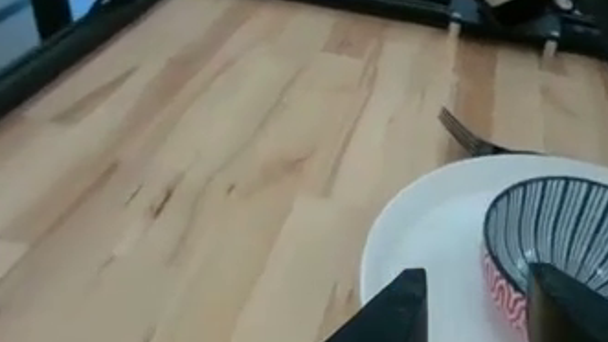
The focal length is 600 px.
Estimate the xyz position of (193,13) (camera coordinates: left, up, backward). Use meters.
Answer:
(0.107, 0.159, -0.642)

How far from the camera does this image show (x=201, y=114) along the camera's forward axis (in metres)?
0.495

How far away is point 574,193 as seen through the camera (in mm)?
338

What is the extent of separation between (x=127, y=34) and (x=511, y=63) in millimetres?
378

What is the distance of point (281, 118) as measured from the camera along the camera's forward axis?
49.5cm

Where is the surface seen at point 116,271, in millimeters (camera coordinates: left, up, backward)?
(103, -57, -360)

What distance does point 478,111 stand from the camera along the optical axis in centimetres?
51.9

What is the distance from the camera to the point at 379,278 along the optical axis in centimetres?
33.4

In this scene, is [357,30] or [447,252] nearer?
[447,252]

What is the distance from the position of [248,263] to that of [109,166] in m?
0.135

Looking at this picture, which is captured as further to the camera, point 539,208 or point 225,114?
point 225,114

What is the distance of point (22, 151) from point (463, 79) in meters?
0.370

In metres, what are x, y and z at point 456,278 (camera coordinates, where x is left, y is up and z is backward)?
(-0.093, -0.066, -0.351)

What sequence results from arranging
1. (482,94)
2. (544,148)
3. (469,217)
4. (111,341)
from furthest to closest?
(482,94) → (544,148) → (469,217) → (111,341)

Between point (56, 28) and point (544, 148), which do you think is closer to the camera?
point (544, 148)

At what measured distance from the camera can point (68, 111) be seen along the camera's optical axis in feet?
1.608

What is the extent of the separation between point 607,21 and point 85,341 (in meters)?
0.309

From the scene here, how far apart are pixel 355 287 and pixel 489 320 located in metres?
0.081

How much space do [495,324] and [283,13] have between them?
44.0 cm

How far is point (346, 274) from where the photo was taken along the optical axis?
0.360 metres

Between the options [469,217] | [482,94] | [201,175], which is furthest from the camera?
[482,94]

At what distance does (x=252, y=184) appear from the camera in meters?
0.426

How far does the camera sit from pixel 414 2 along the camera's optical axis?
0.668 m
